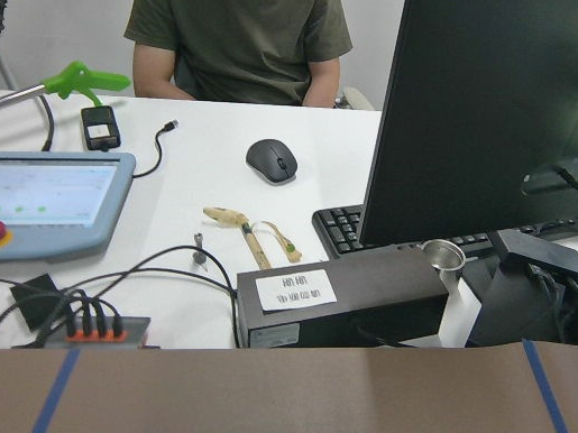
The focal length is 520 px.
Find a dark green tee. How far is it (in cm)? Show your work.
Position in the image: (248, 31)
Edges: (131, 11), (344, 21)
Apparent span = √((344 - 131)² + (21 - 11)²) = 213 px
True span ≈ 49.8 cm
Depth = focal length × true span / apparent span = 520 × 49.8 / 213 = 121.6 cm
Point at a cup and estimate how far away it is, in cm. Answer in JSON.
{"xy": [445, 256], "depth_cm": 68.7}
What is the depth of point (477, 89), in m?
0.457
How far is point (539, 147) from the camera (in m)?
0.526
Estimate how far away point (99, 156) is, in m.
0.799
